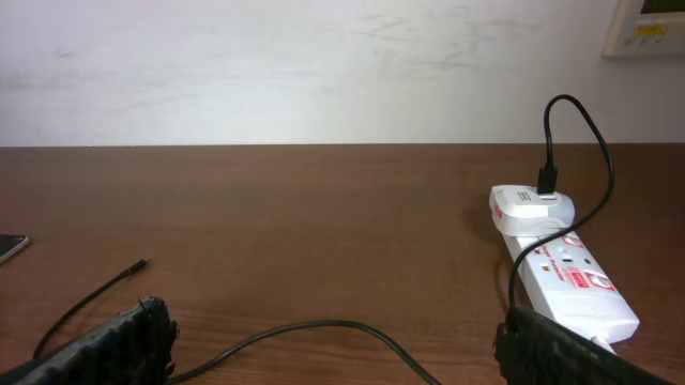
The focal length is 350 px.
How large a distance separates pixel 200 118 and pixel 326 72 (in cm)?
24.9

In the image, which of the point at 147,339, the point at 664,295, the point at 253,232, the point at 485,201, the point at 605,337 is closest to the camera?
the point at 147,339

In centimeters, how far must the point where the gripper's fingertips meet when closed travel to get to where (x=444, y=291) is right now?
25.3

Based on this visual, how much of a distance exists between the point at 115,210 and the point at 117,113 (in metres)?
0.263

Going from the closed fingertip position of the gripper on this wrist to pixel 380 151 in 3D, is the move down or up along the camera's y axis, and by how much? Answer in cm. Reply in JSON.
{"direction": "up", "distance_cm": 10.4}

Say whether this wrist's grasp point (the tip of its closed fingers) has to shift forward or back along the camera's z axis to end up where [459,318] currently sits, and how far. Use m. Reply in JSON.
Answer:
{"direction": "forward", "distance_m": 0.199}

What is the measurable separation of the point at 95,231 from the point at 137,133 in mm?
290

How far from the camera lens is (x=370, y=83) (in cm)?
57.0

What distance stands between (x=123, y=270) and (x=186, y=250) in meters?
0.065

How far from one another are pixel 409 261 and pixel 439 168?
0.218m

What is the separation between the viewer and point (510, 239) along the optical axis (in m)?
0.349

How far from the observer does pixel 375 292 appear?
324 mm

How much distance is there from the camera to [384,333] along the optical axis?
11.25 inches

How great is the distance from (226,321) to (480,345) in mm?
213

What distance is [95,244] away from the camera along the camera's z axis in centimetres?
41.2

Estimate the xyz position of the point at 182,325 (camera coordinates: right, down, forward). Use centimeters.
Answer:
(-13.8, 11.8, 30.3)

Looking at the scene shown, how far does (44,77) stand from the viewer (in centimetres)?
62.2

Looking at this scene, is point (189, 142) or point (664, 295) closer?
point (664, 295)

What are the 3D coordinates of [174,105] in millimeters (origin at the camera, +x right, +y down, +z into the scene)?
(-297, -156, 625)

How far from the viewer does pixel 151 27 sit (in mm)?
560

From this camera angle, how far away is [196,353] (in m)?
0.278

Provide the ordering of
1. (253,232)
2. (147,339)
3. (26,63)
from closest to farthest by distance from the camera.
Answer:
1. (147,339)
2. (253,232)
3. (26,63)

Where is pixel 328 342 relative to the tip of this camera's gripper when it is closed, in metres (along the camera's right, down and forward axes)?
(-0.009, 0.088, 0.186)

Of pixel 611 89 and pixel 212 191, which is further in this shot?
pixel 611 89

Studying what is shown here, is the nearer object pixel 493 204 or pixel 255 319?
pixel 255 319

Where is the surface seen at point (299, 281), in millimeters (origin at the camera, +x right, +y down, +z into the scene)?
(-40, 89, 341)

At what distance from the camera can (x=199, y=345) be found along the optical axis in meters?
0.284
